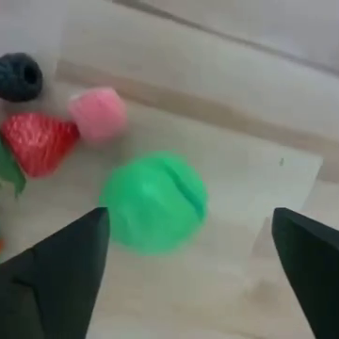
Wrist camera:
Query: is the dark berry at 12,76 left of the jaws
Result: Yes
Query: How far in front of the tool tip does the dark berry at 12,76 sit along the tool axis, ignoring sideways offset? Round it.
Result: That'd be 2 inches.
